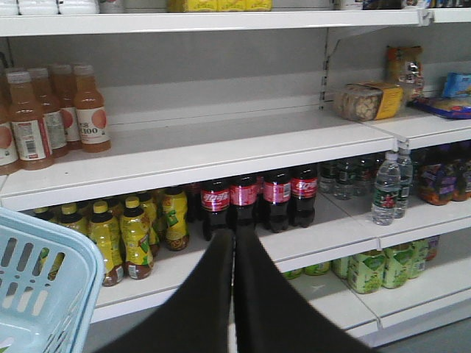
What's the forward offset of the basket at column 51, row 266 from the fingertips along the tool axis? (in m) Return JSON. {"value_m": 0.222}
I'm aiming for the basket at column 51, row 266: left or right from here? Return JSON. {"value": "left"}
